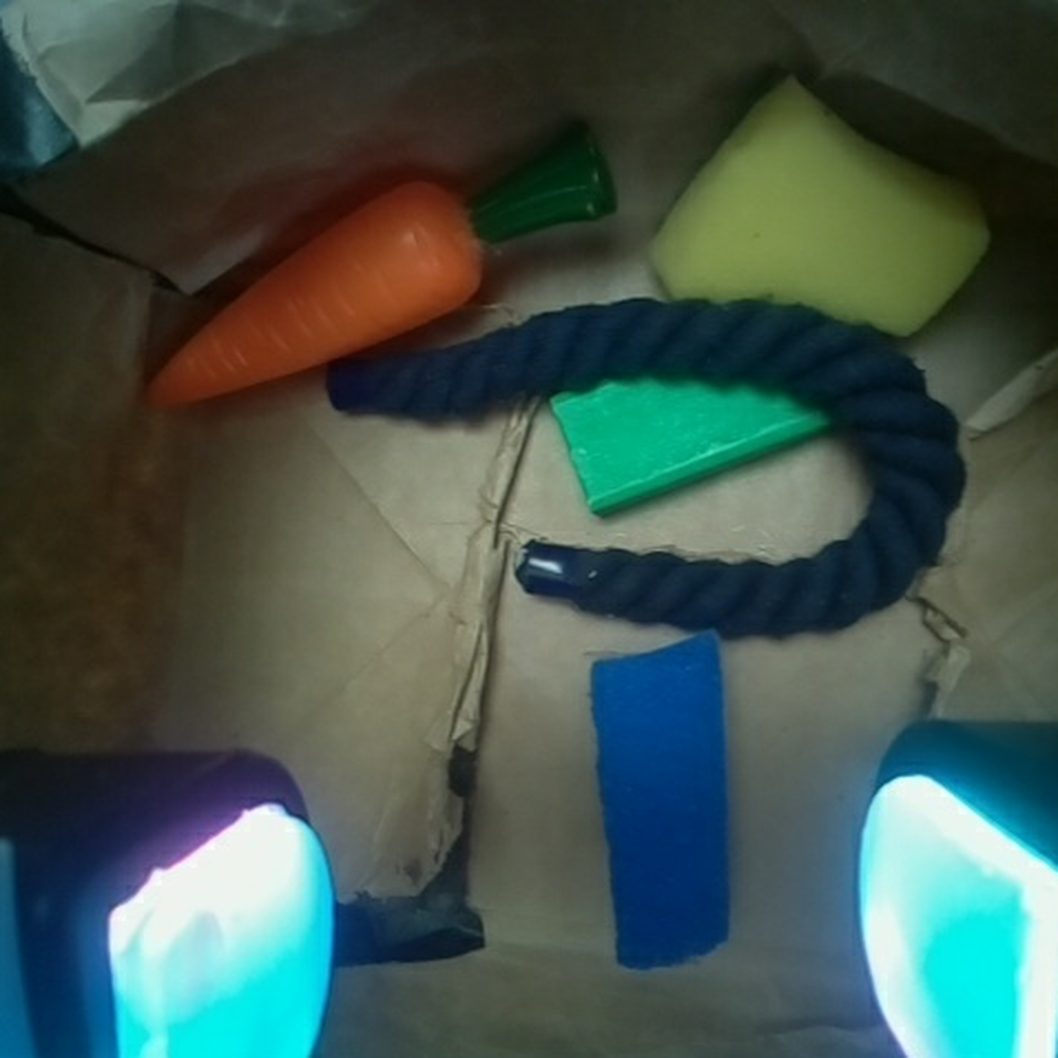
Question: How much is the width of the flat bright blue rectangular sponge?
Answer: It's about 0.027 m across.

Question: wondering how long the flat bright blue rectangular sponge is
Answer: Looks like 0.069 m.

